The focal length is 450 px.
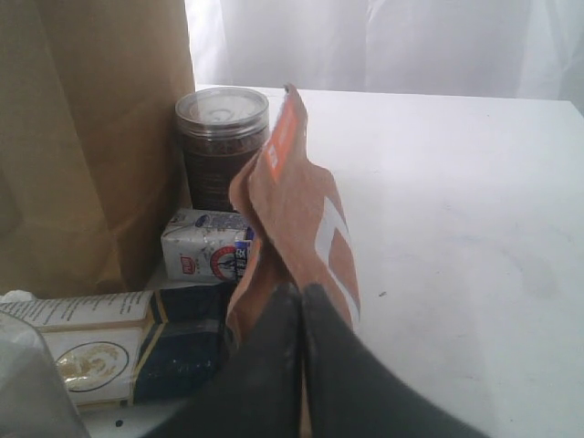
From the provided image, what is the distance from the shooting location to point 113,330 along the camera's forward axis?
297 mm

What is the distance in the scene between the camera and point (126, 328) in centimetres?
29.8

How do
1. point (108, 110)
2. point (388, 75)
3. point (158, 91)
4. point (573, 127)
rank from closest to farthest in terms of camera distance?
point (108, 110)
point (158, 91)
point (573, 127)
point (388, 75)

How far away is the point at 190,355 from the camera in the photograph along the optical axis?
281mm

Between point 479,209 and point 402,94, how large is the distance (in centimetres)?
34.1

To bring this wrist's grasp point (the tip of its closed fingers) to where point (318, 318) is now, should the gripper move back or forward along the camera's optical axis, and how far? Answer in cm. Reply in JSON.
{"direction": "back", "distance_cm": 2.4}

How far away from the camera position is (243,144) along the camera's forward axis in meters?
0.354

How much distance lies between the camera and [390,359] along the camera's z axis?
31.2cm

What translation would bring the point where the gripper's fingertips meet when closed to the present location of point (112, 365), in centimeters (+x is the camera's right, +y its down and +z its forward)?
(-11.1, 6.8, 15.9)

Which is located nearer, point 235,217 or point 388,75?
point 235,217

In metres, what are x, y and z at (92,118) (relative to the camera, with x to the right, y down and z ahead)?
(-0.122, -0.051, 0.279)

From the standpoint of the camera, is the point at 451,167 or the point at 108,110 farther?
the point at 451,167

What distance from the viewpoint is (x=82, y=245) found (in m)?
0.334

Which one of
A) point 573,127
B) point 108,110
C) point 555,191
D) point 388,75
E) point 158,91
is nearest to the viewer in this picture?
point 108,110

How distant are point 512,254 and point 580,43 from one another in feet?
1.581

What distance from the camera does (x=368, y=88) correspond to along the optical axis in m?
0.811

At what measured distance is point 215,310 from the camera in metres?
0.311

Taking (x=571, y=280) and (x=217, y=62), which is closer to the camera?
(x=571, y=280)

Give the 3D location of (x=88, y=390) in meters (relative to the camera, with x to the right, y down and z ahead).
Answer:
(-0.120, 0.113, 0.271)

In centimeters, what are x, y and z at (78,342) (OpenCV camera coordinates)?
(-13.6, 9.1, 29.1)

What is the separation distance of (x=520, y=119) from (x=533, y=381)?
1.518 ft

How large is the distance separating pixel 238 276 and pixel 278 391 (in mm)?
292

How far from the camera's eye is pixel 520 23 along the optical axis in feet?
2.294

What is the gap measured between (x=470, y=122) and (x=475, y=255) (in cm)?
30.6

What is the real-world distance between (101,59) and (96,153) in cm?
5.9

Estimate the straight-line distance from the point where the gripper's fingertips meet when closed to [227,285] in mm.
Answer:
233

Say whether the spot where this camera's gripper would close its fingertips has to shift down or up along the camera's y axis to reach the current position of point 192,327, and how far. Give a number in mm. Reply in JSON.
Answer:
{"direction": "down", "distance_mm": 50}
